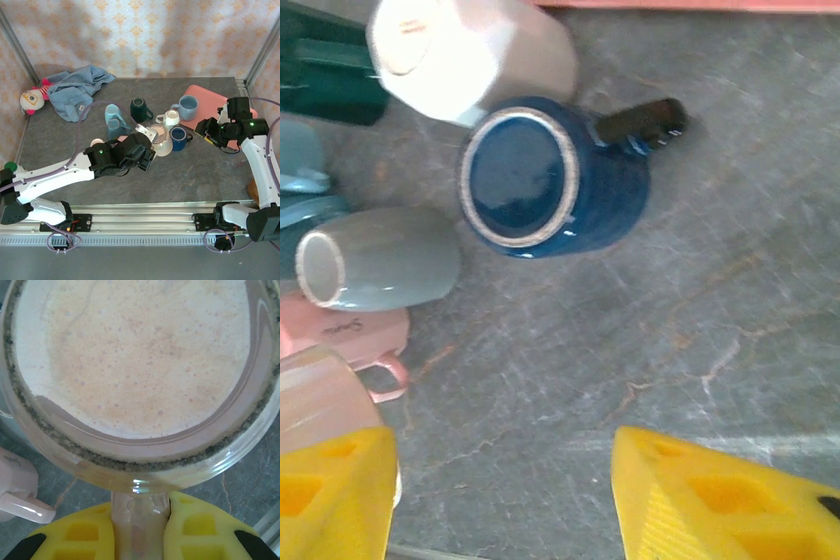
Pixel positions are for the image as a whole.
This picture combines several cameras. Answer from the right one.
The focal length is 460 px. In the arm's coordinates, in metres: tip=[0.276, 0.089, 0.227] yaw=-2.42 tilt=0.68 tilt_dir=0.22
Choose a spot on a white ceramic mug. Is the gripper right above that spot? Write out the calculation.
White ceramic mug: pixel (469, 53)
Going straight down, the gripper lands at: (717, 292)
Error right in the image ≈ -0.099 m
Error up in the image ≈ 0.124 m
Image right, in the arm's axes = (cos(yaw), sin(yaw)) = (cos(-2.42), sin(-2.42)) = (-0.751, -0.661)
Image up, in the arm's axes = (-sin(yaw), cos(yaw)) = (0.661, -0.751)
Move = error right × image right + error up × image up = -0.099 × (-0.751, -0.661) + 0.124 × (0.661, -0.751) = (0.156, -0.028) m
Goal = tip + move = (0.276, 0.089) + (0.156, -0.028) = (0.432, 0.061) m
Length of the move = √(0.156² + (-0.028)²) = 0.158 m
Lined up (within 0.02 m)? 0.158 ≥ 0.02, so no
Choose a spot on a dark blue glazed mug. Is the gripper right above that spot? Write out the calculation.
Dark blue glazed mug: pixel (551, 180)
Going straight down, the gripper lands at: (717, 292)
Error right in the image ≈ -0.063 m
Error up in the image ≈ 0.062 m
Image right, in the arm's axes = (cos(yaw), sin(yaw)) = (cos(-2.42), sin(-2.42)) = (-0.751, -0.661)
Image up, in the arm's axes = (-sin(yaw), cos(yaw)) = (0.661, -0.751)
Move = error right × image right + error up × image up = -0.063 × (-0.751, -0.661) + 0.062 × (0.661, -0.751) = (0.088, -0.005) m
Goal = tip + move = (0.276, 0.089) + (0.088, -0.005) = (0.364, 0.084) m
Length of the move = √(0.088² + (-0.005)²) = 0.088 m
Lined up (within 0.02 m)? 0.088 ≥ 0.02, so no
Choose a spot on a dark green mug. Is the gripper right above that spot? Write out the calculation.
Dark green mug: pixel (301, 70)
Going straight down, the gripper lands at: (717, 292)
Error right in the image ≈ -0.262 m
Error up in the image ≈ 0.147 m
Image right, in the arm's axes = (cos(yaw), sin(yaw)) = (cos(-2.42), sin(-2.42)) = (-0.751, -0.661)
Image up, in the arm's axes = (-sin(yaw), cos(yaw)) = (0.661, -0.751)
Move = error right × image right + error up × image up = -0.262 × (-0.751, -0.661) + 0.147 × (0.661, -0.751) = (0.294, 0.063) m
Goal = tip + move = (0.276, 0.089) + (0.294, 0.063) = (0.570, 0.152) m
Length of the move = √(0.294² + 0.063²) = 0.301 m
Lined up (within 0.02 m)? 0.301 ≥ 0.02, so no
